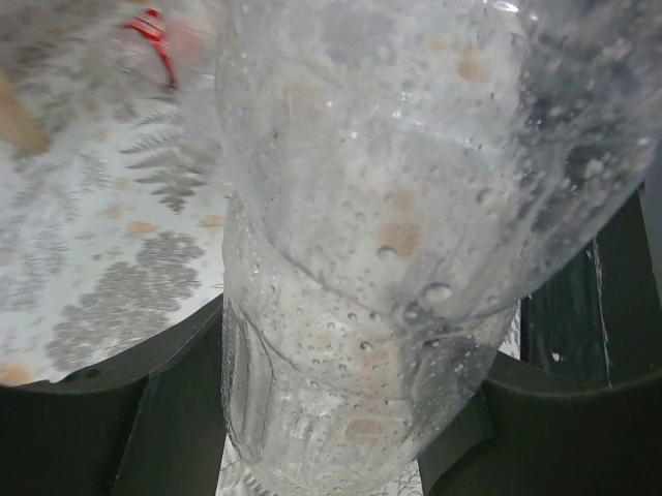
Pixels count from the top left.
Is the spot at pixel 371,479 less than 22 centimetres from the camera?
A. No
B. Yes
B

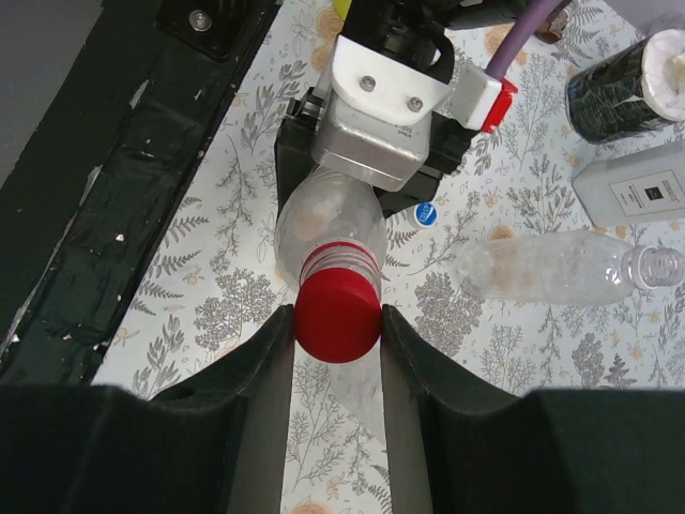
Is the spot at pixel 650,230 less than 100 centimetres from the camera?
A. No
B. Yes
B

